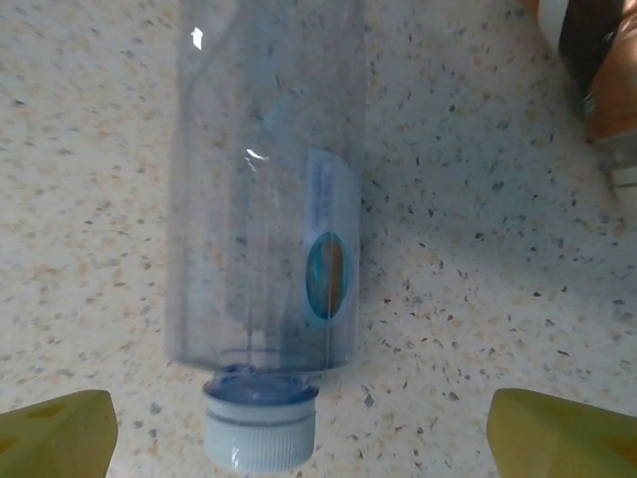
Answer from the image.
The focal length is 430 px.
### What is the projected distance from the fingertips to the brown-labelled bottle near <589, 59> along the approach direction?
It's 2.5 in.

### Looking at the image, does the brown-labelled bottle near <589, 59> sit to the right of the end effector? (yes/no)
Yes

